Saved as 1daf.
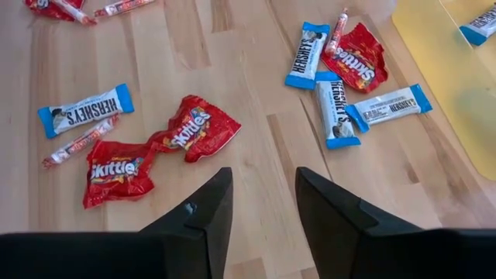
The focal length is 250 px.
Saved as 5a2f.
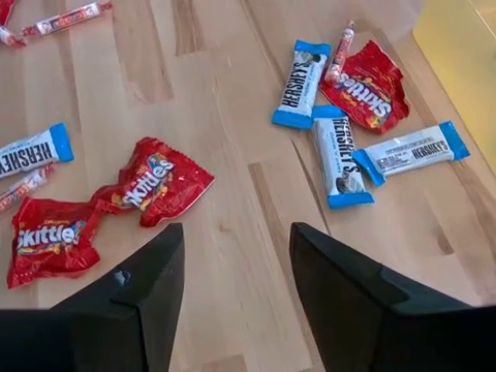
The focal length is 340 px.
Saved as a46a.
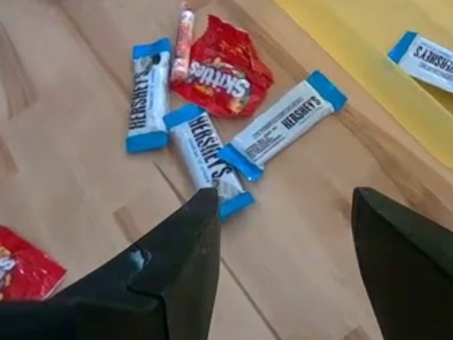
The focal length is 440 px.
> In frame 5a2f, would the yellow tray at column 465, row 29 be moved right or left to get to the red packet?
Left.
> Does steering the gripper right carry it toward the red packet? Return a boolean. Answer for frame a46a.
False
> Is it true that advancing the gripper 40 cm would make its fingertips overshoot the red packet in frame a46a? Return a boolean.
True
